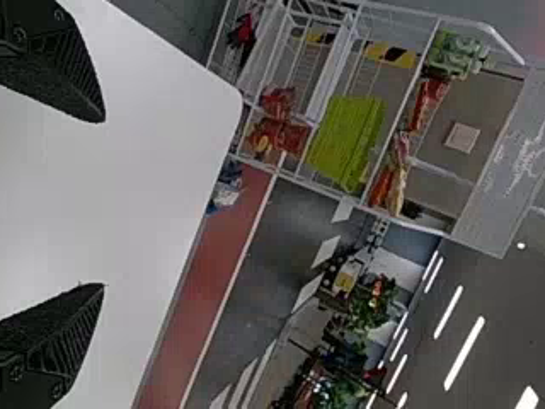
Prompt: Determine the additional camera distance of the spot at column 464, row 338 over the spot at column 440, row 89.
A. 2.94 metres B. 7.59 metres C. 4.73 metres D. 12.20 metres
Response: C

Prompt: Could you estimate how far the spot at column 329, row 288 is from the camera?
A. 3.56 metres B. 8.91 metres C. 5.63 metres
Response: B

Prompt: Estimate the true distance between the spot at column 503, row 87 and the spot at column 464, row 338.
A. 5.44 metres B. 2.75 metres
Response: A

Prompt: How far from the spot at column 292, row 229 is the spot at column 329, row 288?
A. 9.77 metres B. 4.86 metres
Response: B

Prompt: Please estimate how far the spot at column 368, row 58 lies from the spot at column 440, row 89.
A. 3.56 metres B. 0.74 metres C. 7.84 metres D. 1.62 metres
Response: B

